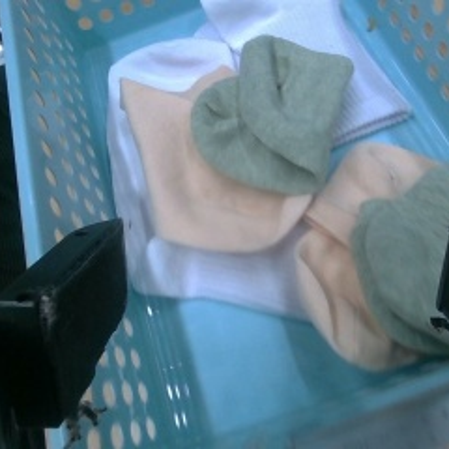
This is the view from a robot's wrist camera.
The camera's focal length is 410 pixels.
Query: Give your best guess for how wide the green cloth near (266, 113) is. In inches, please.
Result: The estimated width of the green cloth near (266, 113) is 2.8 inches.
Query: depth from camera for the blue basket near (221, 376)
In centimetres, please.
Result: Relative to the camera, the blue basket near (221, 376) sits at a depth of 19.5 centimetres.
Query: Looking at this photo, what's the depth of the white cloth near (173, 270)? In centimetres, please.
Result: The z-distance from the camera to the white cloth near (173, 270) is 20.5 centimetres.
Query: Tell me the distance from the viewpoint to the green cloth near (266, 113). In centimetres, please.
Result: The green cloth near (266, 113) sits 20.0 centimetres from the camera.
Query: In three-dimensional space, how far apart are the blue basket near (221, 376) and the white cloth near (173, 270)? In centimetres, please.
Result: The straight-line distance between the blue basket near (221, 376) and the white cloth near (173, 270) is 5.7 centimetres.
